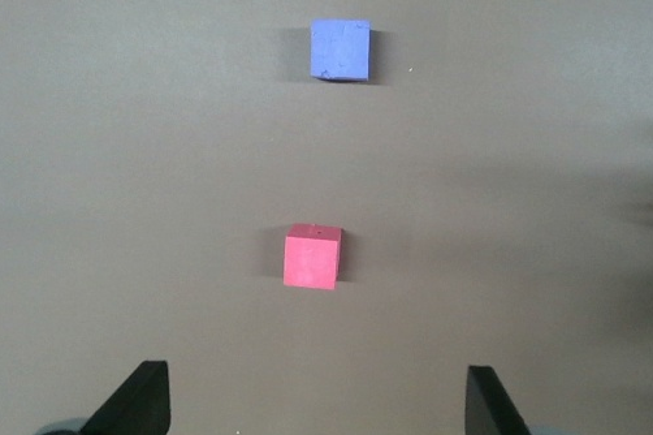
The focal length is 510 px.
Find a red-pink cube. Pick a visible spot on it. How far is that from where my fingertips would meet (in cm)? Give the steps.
Where the fingertips would meet: at (318, 394), depth: about 16.4 cm
Red-pink cube: at (314, 255), depth: about 57.6 cm
Ahead = object depth - fingertip depth = 57.6 - 16.4 = 41.2 cm
Right of the fingertips: about -3.1 cm
Down from the fingertips: about -0.3 cm
Distance = sqrt(ahead^2 + right^2 + down^2) = sqrt(41.2^2 + (-3.1)^2 + (-0.3)^2) = 41.3 cm
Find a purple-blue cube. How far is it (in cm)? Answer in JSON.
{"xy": [340, 51], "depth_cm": 53.1}
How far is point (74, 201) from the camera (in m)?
0.636
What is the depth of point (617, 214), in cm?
61.0
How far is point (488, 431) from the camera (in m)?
0.127
